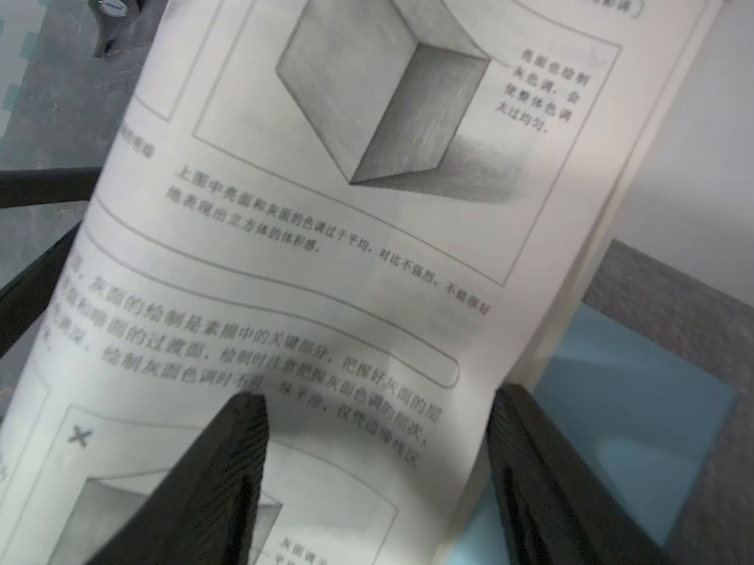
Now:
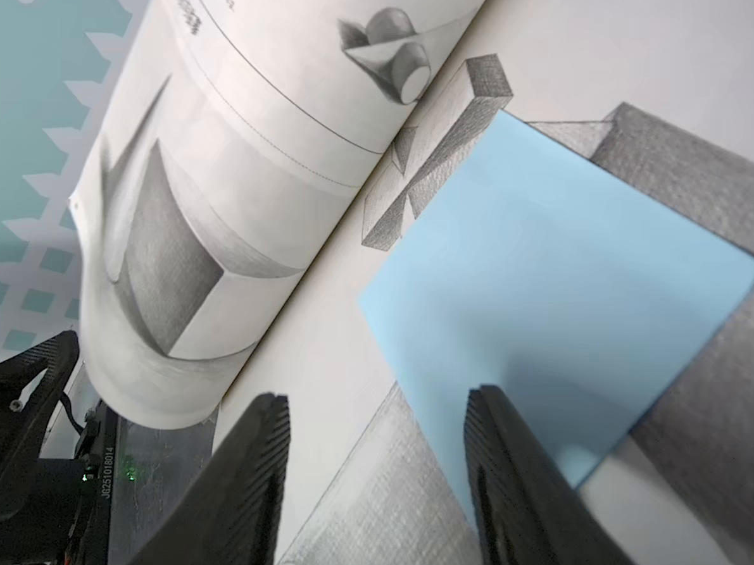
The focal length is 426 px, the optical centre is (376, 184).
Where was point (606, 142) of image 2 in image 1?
moved
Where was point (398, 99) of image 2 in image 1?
moved
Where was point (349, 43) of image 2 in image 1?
moved
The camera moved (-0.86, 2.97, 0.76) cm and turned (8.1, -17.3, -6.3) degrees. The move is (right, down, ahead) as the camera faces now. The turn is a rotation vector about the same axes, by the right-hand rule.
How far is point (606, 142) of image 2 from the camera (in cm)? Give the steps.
Same point in image 1: it moved, so can't triangulate
Estimated depth ≈ 10.6 cm
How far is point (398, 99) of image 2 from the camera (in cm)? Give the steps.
Same point in image 1: it moved, so can't triangulate
Estimated depth ≈ 15.4 cm
